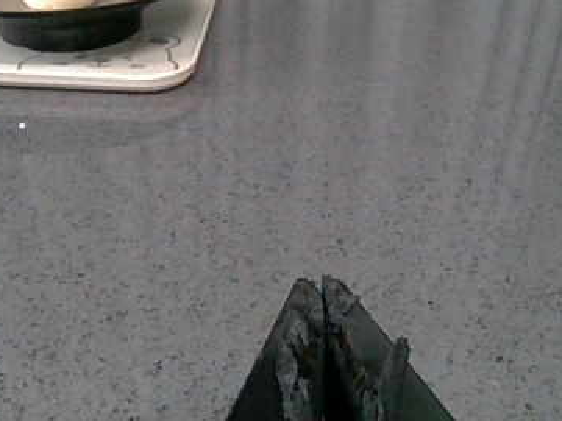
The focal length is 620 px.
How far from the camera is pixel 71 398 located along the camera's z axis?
21.5cm

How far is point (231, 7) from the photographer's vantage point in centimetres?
56.4

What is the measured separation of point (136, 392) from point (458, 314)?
0.13 meters

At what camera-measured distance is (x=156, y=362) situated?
22.9cm

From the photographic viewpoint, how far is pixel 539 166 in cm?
35.4

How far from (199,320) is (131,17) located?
0.31 m

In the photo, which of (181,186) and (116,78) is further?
(116,78)

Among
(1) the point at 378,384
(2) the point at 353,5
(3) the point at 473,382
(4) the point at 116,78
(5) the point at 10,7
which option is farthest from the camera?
(2) the point at 353,5

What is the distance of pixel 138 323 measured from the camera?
243 millimetres

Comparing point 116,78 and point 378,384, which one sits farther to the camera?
point 116,78

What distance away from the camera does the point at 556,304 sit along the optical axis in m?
0.26

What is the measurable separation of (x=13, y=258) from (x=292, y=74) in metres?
0.25

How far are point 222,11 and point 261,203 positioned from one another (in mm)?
304

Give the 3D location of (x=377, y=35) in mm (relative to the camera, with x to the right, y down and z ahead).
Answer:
(81, -149, 519)

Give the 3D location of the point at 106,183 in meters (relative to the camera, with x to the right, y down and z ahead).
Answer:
(-0.091, -0.014, 0.321)

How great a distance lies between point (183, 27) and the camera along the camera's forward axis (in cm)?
50.5

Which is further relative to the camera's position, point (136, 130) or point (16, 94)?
point (16, 94)

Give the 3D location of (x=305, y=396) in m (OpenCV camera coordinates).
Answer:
(0.003, 0.021, 0.074)

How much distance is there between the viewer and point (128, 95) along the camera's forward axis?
0.41 meters

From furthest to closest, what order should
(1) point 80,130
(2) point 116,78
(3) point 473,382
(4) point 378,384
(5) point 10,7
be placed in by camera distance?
(5) point 10,7 > (2) point 116,78 > (1) point 80,130 > (3) point 473,382 > (4) point 378,384

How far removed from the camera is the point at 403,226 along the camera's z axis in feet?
0.99

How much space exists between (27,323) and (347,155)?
0.19 metres

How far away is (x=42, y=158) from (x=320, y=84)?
0.19 m
